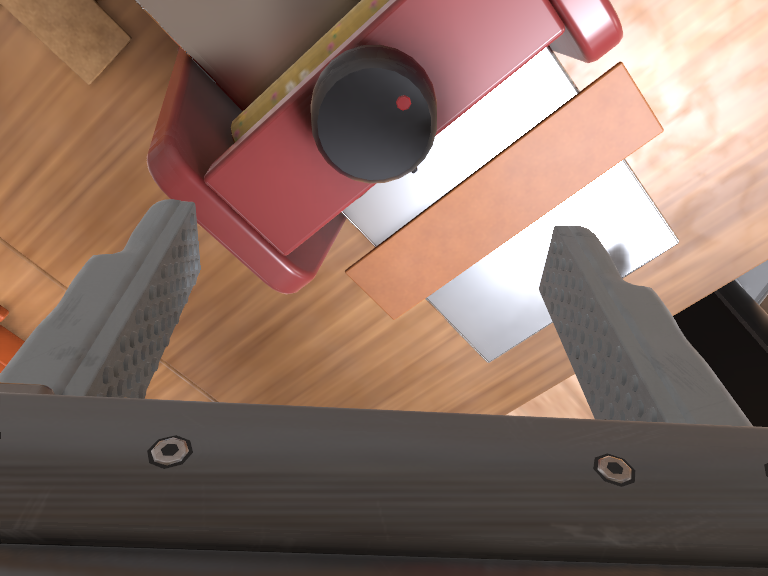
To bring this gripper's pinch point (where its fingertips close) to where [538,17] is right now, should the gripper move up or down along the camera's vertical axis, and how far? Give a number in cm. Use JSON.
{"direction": "up", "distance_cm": 7.0}

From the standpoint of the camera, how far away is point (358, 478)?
0.069 m

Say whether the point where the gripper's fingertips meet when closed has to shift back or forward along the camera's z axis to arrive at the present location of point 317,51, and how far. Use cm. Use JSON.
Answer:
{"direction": "forward", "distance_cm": 7.0}

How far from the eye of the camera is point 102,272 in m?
0.123

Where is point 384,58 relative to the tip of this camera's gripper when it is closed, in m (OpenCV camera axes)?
(0.002, -0.055, 0.015)

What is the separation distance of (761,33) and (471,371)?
28.8 centimetres

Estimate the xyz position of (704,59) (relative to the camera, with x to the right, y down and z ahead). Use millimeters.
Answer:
(188, -134, 368)

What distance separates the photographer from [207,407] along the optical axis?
76 millimetres

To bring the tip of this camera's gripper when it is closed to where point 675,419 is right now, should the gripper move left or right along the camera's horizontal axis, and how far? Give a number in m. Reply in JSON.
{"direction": "right", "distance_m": 0.049}

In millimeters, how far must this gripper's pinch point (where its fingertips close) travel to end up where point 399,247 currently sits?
151

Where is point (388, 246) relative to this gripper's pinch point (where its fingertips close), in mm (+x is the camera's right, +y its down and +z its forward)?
(5, -10, 150)

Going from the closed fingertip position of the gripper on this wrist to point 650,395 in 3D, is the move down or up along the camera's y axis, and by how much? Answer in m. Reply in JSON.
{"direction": "down", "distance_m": 0.029}

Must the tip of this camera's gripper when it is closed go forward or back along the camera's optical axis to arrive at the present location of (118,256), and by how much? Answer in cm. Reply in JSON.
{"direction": "back", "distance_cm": 3.5}

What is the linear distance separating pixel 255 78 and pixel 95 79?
0.152 meters

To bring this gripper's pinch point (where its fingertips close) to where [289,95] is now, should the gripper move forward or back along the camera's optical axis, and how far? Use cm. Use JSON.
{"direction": "forward", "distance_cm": 3.9}

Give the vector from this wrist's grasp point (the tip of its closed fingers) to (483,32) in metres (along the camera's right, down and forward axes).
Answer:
(0.032, -0.066, 0.025)

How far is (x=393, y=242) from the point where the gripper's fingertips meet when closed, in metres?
0.150

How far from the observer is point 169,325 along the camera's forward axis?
0.137m

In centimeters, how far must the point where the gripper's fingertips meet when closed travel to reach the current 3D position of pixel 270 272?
7.8
